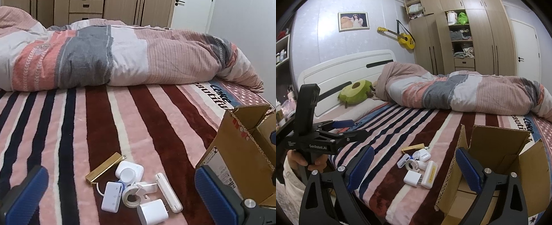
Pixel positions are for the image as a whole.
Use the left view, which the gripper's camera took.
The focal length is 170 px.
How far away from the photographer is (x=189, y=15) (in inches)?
98.68

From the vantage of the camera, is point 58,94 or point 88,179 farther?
point 58,94

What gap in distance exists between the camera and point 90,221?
24.2 centimetres

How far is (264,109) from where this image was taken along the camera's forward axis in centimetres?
29.4

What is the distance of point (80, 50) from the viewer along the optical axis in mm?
540

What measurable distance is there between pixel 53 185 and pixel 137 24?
207.8 centimetres

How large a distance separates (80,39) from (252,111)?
0.60m

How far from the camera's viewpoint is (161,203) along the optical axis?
27.2 centimetres

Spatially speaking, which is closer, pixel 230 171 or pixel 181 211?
pixel 230 171

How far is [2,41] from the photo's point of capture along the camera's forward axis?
457mm

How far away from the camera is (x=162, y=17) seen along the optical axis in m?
1.98

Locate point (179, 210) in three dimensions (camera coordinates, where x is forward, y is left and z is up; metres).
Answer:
(0.266, -0.078, -0.170)

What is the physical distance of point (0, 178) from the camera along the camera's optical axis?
25.3cm

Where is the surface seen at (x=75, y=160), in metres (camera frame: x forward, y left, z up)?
(0.336, 0.129, -0.100)

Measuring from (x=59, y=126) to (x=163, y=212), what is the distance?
319 mm

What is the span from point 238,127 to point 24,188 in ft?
0.86

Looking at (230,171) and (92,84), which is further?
(92,84)
